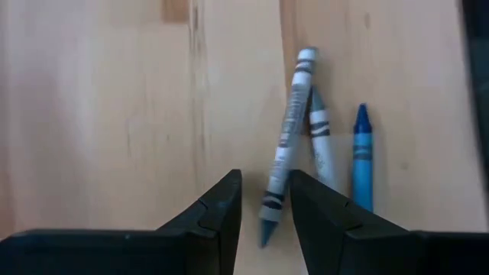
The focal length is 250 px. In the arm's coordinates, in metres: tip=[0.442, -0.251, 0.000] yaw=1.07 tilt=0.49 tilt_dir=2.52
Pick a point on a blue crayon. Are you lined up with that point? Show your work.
Blue crayon: pixel (362, 129)
Where the gripper would land: (268, 182)
Gap right in the picture ≈ 0.044 m
Gap up in the picture ≈ 0.024 m
Picture right, in the arm's axes = (cos(yaw), sin(yaw)) = (cos(1.07), sin(1.07)) = (0.480, 0.877)
Picture up, in the arm's axes = (-sin(yaw), cos(yaw)) = (-0.877, 0.480)
Move = gap right × picture right + gap up × picture up = 0.044 × (0.480, 0.877) + 0.024 × (-0.877, 0.480) = (0.000, 0.050) m
Target = tip + move = (0.442, -0.251) + (0.000, 0.050) = (0.442, -0.201) m
Distance to move = √(0.000² + 0.050²) = 0.050 m
Lined up (within 0.02 m)? 0.050 ≥ 0.02, so no
